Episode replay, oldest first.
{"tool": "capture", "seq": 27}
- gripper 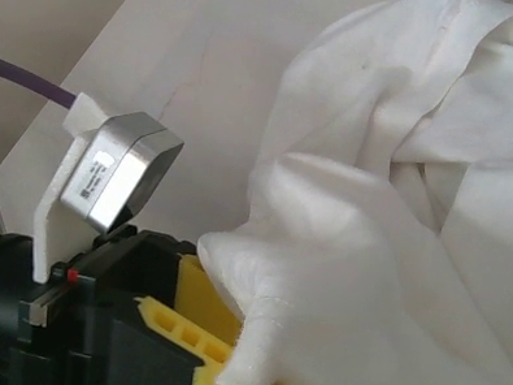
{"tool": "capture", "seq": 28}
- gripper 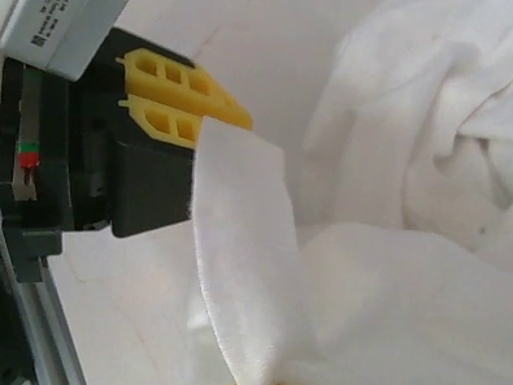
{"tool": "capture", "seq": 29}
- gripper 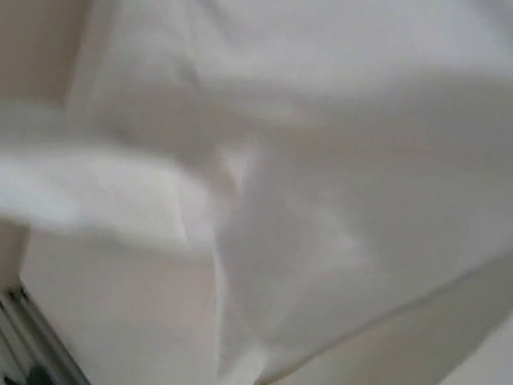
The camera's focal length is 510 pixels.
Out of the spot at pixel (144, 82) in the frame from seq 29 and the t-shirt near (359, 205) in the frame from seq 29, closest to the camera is the t-shirt near (359, 205) in the frame from seq 29.
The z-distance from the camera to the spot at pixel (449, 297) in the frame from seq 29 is 226mm.
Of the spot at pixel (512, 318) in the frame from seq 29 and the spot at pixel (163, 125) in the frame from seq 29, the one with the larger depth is the spot at pixel (163, 125) in the frame from seq 29.
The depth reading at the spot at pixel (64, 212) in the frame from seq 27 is 201mm.
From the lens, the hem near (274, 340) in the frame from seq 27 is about 88mm away.
